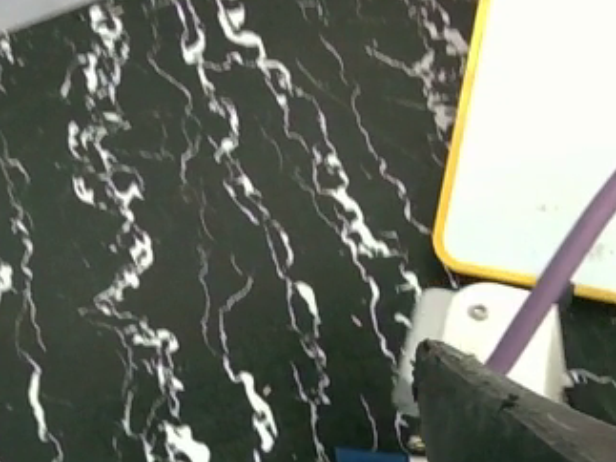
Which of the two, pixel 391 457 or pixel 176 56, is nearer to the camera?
pixel 391 457

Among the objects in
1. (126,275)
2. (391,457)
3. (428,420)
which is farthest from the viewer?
(126,275)

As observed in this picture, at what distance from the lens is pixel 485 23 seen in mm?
467

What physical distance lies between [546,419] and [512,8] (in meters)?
0.397

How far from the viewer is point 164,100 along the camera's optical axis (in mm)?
597

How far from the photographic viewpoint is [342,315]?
0.504 meters

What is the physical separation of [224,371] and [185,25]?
1.008 ft

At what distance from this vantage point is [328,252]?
0.525 m

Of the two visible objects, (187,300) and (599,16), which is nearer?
(599,16)

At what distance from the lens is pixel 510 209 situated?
47.9 centimetres

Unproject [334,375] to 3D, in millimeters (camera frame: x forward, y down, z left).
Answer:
(485, 93, -16)

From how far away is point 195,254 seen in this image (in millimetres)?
531

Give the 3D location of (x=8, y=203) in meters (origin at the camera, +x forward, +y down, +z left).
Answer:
(0.561, -0.022, 0.236)

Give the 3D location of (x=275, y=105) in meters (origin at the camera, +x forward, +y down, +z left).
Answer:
(0.587, -0.097, 0.027)

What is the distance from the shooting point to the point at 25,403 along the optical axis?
19.10 inches

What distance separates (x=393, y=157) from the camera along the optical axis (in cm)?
55.8

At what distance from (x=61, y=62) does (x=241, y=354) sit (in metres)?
0.311

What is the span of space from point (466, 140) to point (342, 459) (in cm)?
21.0

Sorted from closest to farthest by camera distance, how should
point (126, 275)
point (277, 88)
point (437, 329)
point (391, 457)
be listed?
point (437, 329)
point (391, 457)
point (126, 275)
point (277, 88)

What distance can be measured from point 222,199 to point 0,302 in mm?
181

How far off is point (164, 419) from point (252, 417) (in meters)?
0.058

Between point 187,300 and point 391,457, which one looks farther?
point 187,300

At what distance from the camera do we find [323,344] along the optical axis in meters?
0.495
